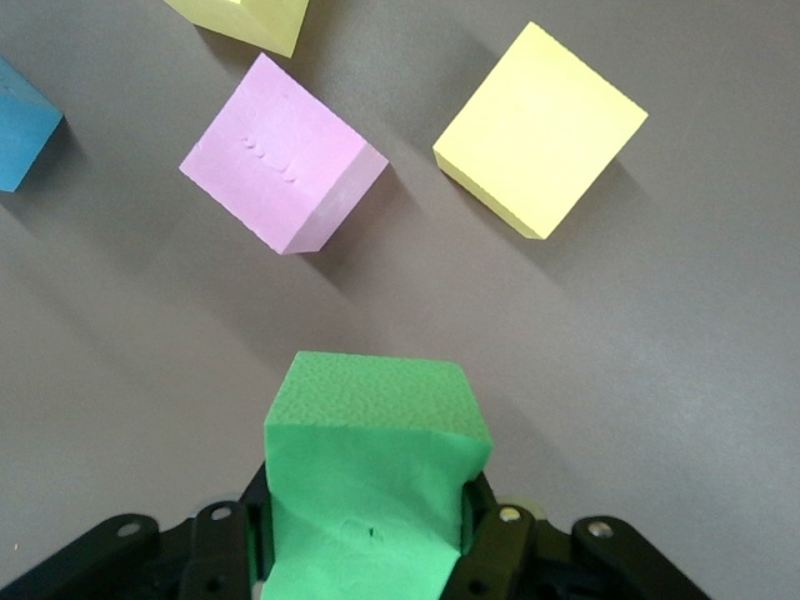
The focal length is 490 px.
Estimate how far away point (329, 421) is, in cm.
12.5
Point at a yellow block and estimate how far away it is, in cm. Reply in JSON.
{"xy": [543, 125], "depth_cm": 19.4}
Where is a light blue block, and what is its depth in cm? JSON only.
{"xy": [29, 118], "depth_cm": 26.6}
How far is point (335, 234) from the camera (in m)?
0.271
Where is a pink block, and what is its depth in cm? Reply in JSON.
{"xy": [276, 156], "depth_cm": 21.0}
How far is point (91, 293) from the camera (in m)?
0.294
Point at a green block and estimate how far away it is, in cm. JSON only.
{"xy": [376, 440], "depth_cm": 12.5}
